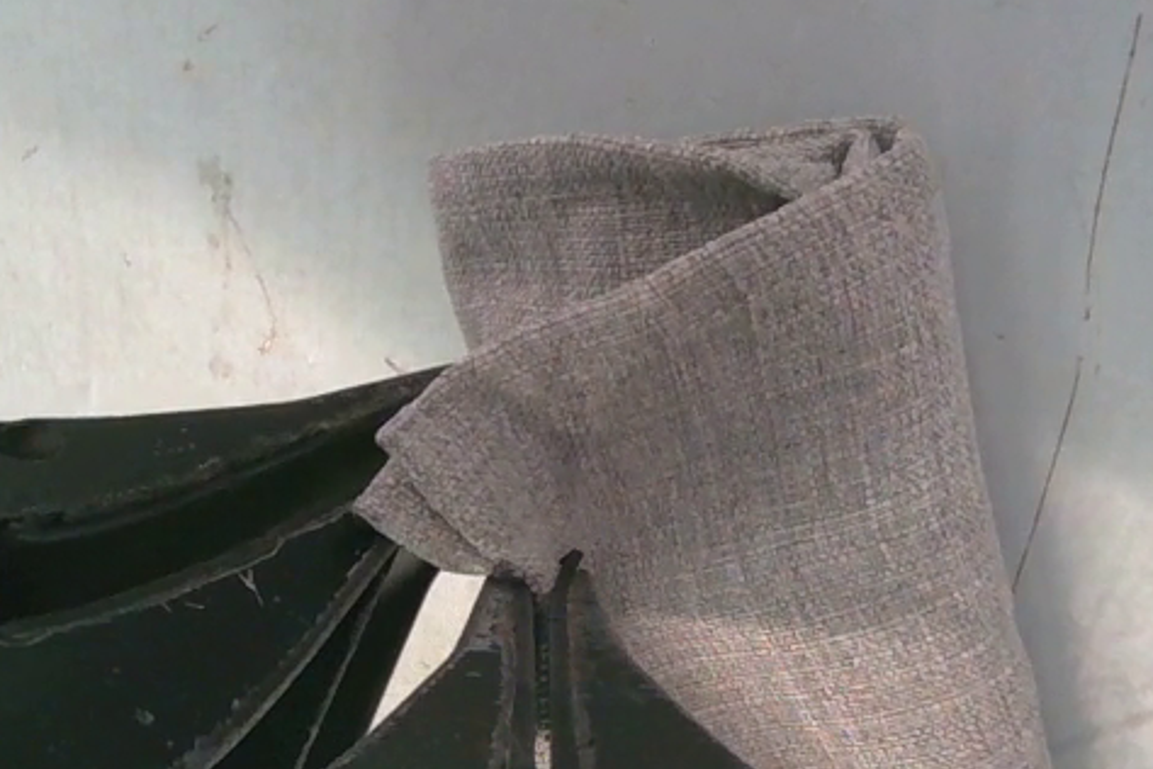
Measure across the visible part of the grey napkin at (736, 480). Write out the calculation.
Actual size ≈ 8.2 cm
Edge pixels: (360, 503), (977, 466)
Size in the image = √((977 − 360)² + (503 − 466)²) = 618 px
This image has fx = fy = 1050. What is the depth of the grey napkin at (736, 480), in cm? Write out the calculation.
Depth = focal length × actual size ÷ size in the image = 1050 × 8.2 ÷ 618 = 13.9 cm
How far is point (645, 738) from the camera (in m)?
0.086
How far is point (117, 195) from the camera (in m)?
0.237
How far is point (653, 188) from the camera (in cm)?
14.6
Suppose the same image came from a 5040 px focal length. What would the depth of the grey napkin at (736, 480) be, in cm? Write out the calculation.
Depth = focal length × actual size ÷ size in the image = 5040 × 8.2 ÷ 618 = 66.9 cm
